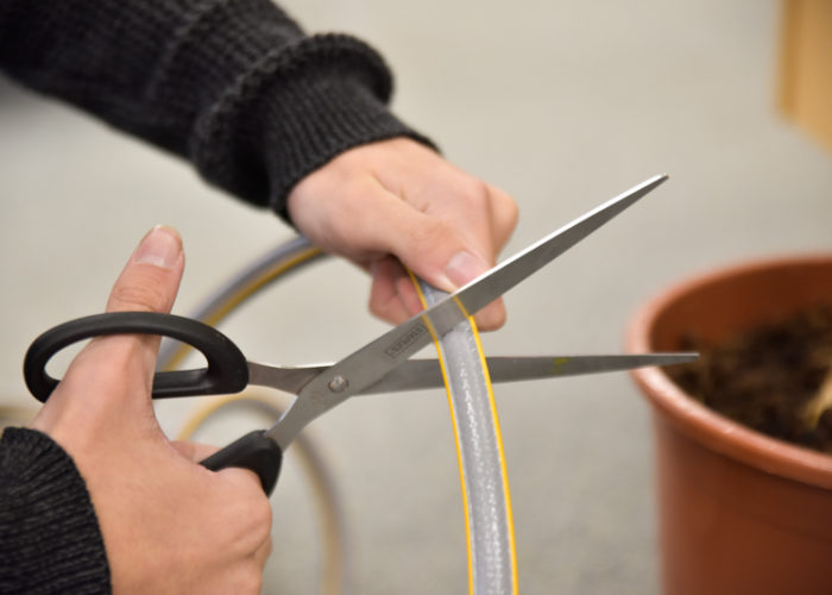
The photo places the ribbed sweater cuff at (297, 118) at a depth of 20.6 inches.
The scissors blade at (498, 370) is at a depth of 18.6 inches.
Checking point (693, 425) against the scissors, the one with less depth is the scissors.
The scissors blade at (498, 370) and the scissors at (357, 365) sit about 2.1 inches from each other.
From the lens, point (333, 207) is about 19.6 inches away.
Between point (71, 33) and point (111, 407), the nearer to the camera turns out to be point (111, 407).
